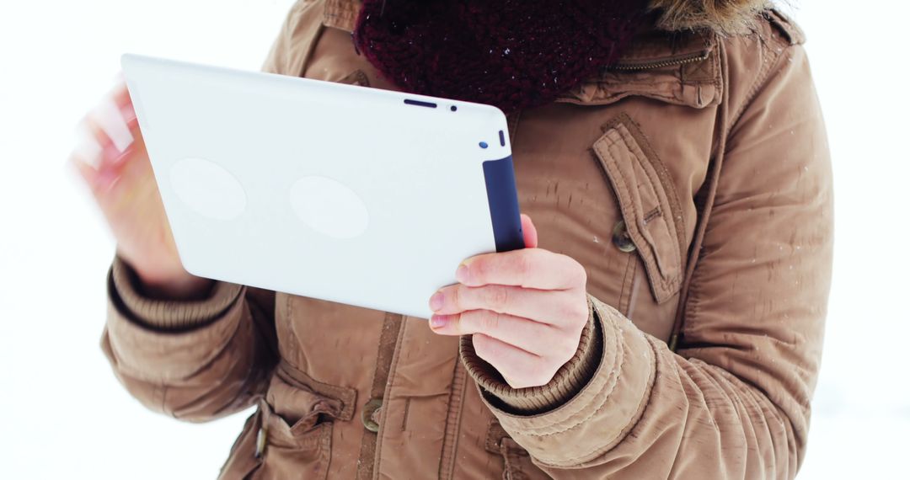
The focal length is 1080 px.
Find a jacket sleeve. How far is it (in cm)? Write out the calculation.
Location: (190, 346)
Edges: (104, 328), (274, 365)
Span in the image = sqrt((274 - 104)^2 + (365 - 328)^2) = 174 px
Physical span: about 13.1 cm
Depth = focal length * physical span / span in the image = 1080 * 13.1 / 174 = 81.3 cm
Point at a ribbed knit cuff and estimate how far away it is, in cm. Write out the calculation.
Location: (545, 392)
Edges: (481, 388), (600, 357)
Span in the image = sqrt((600 - 481)^2 + (388 - 357)^2) = 123 px
Physical span: about 7.4 cm
Depth = focal length * physical span / span in the image = 1080 * 7.4 / 123 = 65.0 cm
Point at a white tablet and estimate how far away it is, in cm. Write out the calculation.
Location: (323, 182)
Edges: (146, 141), (520, 226)
Span in the image = sqrt((520 - 146)^2 + (226 - 141)^2) = 384 px
Physical span: about 21.7 cm
Depth = focal length * physical span / span in the image = 1080 * 21.7 / 384 = 61.0 cm
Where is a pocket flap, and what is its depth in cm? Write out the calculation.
Location: (645, 203)
Edges: (617, 117), (675, 292)
Span in the image = sqrt((675 - 617)^2 + (292 - 117)^2) = 184 px
Physical span: about 12.8 cm
Depth = focal length * physical span / span in the image = 1080 * 12.8 / 184 = 75.1 cm
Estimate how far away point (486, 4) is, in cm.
74.3
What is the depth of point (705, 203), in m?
0.754
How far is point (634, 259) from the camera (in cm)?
75.5
